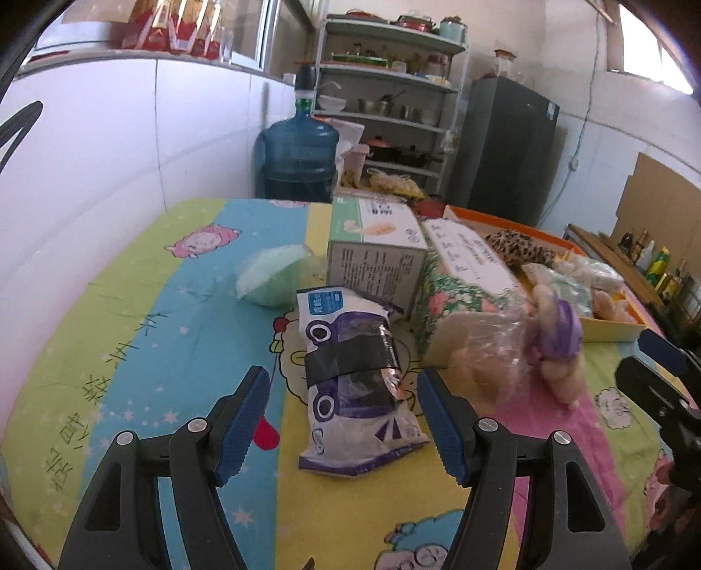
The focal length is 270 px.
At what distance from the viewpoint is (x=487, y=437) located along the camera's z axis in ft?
0.219

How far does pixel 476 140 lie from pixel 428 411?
2052 millimetres

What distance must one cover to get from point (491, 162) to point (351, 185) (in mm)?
1059

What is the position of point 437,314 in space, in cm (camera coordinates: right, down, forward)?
(5.4, 0.9, 15.2)

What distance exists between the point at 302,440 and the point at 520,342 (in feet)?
0.443

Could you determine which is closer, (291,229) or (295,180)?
(291,229)

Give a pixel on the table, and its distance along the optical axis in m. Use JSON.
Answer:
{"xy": [132, 329], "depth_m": 0.169}

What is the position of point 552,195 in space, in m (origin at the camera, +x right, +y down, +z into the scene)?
(1.645, -0.826, 1.559)

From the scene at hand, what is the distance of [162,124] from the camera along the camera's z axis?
0.289m

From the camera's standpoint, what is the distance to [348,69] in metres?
1.322

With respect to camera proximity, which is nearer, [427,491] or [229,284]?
[427,491]

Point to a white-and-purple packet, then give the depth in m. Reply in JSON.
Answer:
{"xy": [350, 386], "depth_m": 0.131}

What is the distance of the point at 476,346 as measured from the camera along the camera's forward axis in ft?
0.411

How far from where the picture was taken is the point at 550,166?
1496 mm

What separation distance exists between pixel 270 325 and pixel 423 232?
142 mm

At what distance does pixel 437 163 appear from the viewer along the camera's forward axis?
5.738 ft

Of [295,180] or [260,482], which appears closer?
[260,482]

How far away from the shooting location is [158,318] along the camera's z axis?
182 mm

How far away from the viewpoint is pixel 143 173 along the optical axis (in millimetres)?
286
